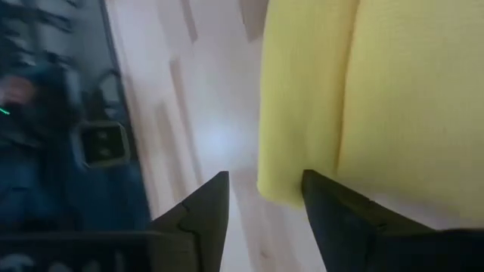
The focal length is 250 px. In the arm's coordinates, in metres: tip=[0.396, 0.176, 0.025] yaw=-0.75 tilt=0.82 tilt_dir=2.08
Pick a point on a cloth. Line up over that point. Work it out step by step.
Cloth: at (341, 90)
Where the gripper would land: (275, 175)
Offset right in the picture ≈ 0.023 m
Offset up in the picture ≈ 0.039 m
Picture right, in the arm's axes = (cos(yaw), sin(yaw)) = (cos(-0.75), sin(-0.75)) = (0.732, -0.682)
Picture up, in the arm's axes = (-sin(yaw), cos(yaw)) = (0.682, 0.732)
Move = offset right × picture right + offset up × picture up = 0.023 × (0.732, -0.682) + 0.039 × (0.682, 0.732) = (0.043, 0.013) m
New position = tip + move = (0.396, 0.176) + (0.043, 0.013) = (0.439, 0.189) m
Distance to move = √(0.043² + 0.013²) = 0.045 m
Lined up before moving (within 0.02 m)? 0.045 ≥ 0.02, so no
